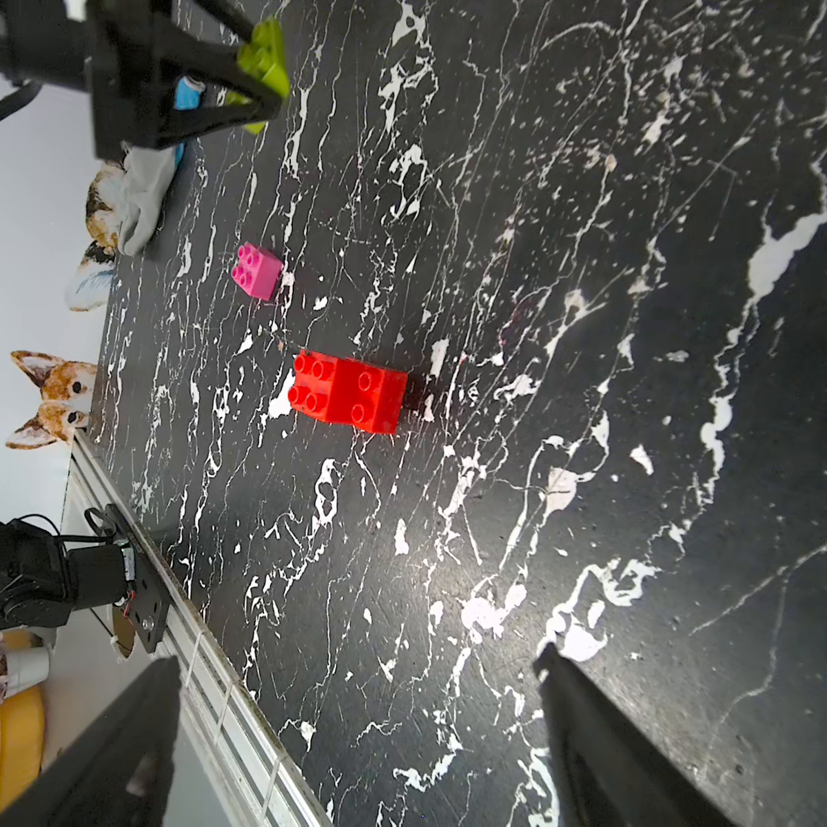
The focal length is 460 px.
Input: How far forward until the jaws are level with the red lego at (346, 391) in centimetres? Answer in a sentence.
Output: Only counting the approach direction, the red lego at (346, 391) is forward of the fingertip plane by 16.0 centimeters.
Input: Am I supposed to move up or down in my camera frame to point at the pink brick? Answer in a sentence.
Output: In image space, the end effector points at the pink brick after moving up.
Input: Left or right: which way must the jaws travel to line up with the red lego at (346, 391)? Answer in a sentence.
Output: With respect to the fingers, the red lego at (346, 391) is located on the left.
Input: Exercise: find the lateral displacement from the fingertips to the pink brick. (Unit: centimetres) Answer in a sentence.
Output: The left/right displacement of the pink brick relative to the tool tip is 8.6 centimeters to the left.
